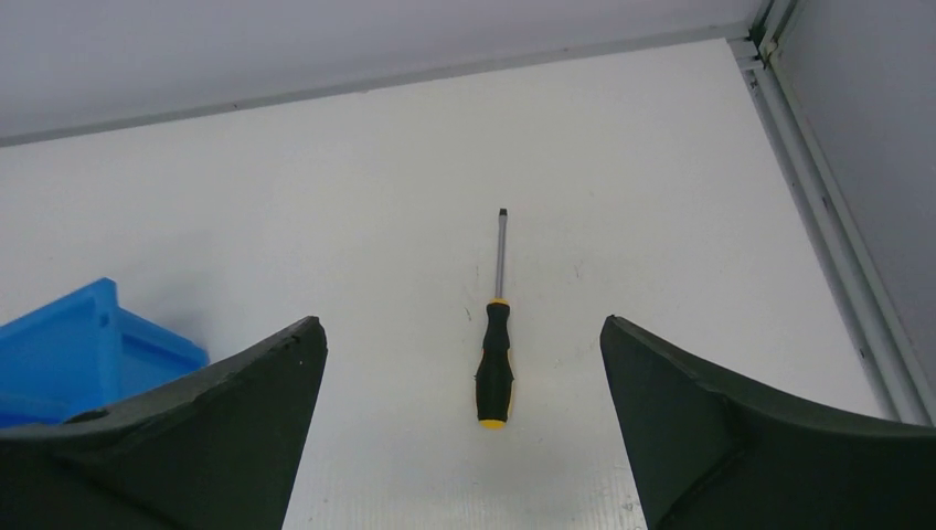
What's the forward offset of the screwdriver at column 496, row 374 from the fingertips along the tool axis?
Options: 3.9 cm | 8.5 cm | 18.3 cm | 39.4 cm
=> 8.5 cm
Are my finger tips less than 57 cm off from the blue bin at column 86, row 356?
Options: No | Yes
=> Yes
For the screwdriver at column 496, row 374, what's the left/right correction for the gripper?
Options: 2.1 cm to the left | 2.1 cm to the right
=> 2.1 cm to the right
